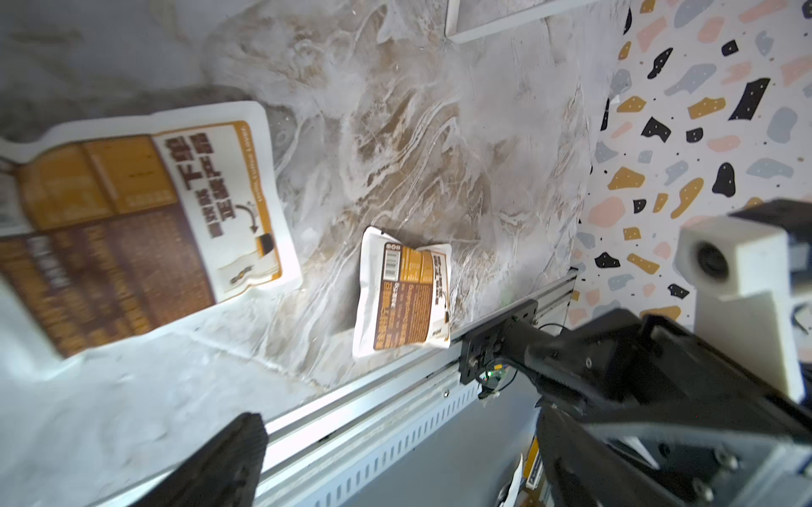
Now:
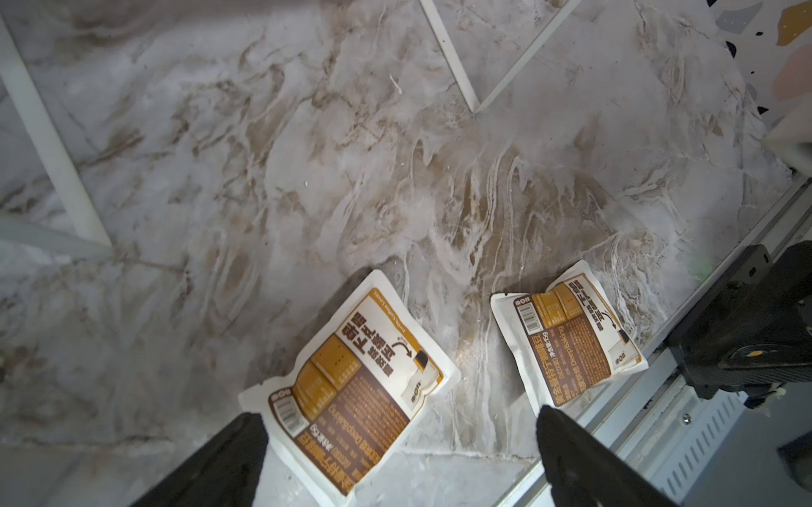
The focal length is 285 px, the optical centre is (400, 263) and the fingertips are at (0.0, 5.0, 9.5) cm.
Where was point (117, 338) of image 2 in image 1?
out of view
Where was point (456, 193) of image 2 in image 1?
[390, 102]
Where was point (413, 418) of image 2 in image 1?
[222, 302]
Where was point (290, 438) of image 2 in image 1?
out of view
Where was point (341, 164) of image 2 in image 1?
out of view
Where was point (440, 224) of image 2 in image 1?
[358, 120]
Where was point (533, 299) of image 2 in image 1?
[403, 250]
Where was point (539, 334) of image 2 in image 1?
[391, 283]
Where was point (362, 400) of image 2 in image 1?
[156, 246]
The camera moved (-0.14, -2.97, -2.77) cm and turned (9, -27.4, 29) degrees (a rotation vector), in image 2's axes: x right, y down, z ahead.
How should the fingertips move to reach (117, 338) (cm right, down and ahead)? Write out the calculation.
Match in image 1: out of view, so can't triangulate
Depth by eye ≈ 16.2 cm
Right of the camera ≈ -16.2 cm
Down from the camera ≈ 3.9 cm
From the fingertips = (right, down, depth) - fingertips = (-16.2, 3.9, 16.2) - (0.0, 5.0, 9.5) = (-16.2, -1.1, 6.7) cm
Would the fingertips close on that exact spot? no
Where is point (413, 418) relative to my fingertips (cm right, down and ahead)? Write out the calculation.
Match in image 1: (222, 302)
Lens distortion: small, but non-square pixels can throw off triangulation
Depth by eye ≈ 18.8 cm
Right of the camera ≈ 0.9 cm
Down from the camera ≈ 9.5 cm
From the fingertips = (right, down, depth) - fingertips = (0.9, 9.5, 18.8) - (0.0, 5.0, 9.5) = (0.9, 4.5, 9.3) cm
Would the fingertips close on that exact spot? no
